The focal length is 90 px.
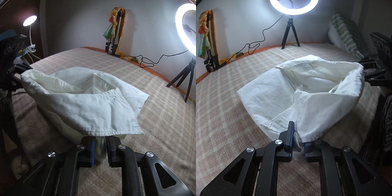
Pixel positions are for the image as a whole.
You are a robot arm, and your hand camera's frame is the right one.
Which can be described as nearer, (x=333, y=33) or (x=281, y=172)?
(x=281, y=172)

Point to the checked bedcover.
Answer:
[217, 113]

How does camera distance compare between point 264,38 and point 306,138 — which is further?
point 264,38

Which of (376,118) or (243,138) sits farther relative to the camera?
(376,118)

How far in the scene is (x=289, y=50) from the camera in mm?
437

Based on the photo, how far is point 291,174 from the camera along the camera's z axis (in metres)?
0.114

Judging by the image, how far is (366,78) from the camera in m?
0.182

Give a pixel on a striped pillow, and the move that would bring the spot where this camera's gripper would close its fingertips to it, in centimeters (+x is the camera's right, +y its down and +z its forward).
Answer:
(347, 33), offset (45.1, -61.0, 43.6)

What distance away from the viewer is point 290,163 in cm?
12.8

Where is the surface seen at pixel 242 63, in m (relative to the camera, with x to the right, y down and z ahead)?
(-0.215, -0.143, 0.328)

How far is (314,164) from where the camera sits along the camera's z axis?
4.91 inches

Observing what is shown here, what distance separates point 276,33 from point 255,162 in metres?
0.605

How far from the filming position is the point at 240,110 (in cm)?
19.1

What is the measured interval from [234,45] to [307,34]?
53.0cm

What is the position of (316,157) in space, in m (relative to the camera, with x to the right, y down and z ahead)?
(0.018, 0.049, 0.063)

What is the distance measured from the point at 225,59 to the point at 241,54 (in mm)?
103

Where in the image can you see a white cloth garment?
(300, 90)

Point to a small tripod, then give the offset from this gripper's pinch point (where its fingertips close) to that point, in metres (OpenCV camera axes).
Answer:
[290,22], offset (-0.034, -0.455, 0.256)

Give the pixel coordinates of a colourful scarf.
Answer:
[202, 46]

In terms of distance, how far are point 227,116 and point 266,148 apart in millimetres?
173

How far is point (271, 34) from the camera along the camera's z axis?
0.449m

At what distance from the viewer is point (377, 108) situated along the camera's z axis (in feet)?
0.735
